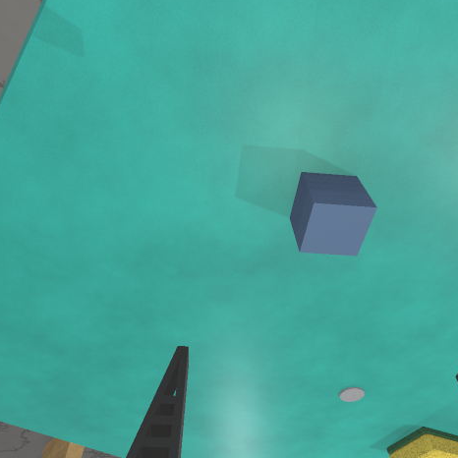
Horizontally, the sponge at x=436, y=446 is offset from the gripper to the right.
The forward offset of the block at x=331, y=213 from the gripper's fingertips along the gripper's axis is 3 inches.
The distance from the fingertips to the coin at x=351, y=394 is 11 inches.
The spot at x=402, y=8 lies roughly 6 inches from the fingertips.
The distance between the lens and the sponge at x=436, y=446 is 14 inches.
